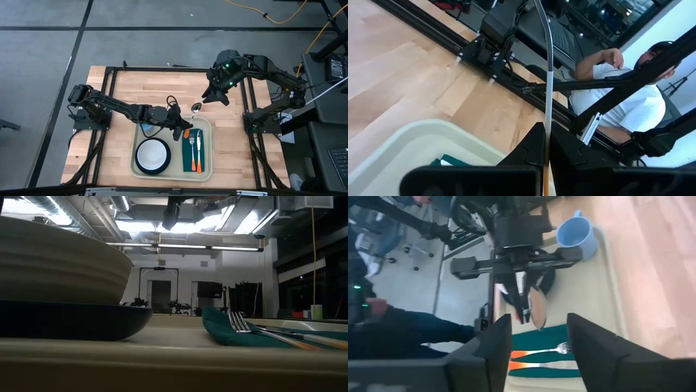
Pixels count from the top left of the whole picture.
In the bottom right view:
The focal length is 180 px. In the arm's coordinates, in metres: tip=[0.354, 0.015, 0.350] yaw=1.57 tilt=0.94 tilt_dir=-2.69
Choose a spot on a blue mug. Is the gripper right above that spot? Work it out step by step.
Blue mug: at (576, 236)
Where the gripper would land: (609, 363)
Error right in the image ≈ -0.013 m
Error up in the image ≈ 0.324 m
Image right, in the arm's axes = (cos(yaw), sin(yaw)) = (cos(1.57), sin(1.57)) = (0.001, 1.000)
Image up, in the arm's axes = (-sin(yaw), cos(yaw)) = (-1.000, 0.001)
Move = error right × image right + error up × image up = -0.013 × (0.001, 1.000) + 0.324 × (-1.000, 0.001) = (-0.324, -0.013) m
Target = tip + move = (0.354, 0.015) + (-0.324, -0.013) = (0.030, 0.002) m
Length of the move = √((-0.324)² + (-0.013)²) = 0.324 m
Lined up (within 0.02 m)? 0.324 ≥ 0.02, so no
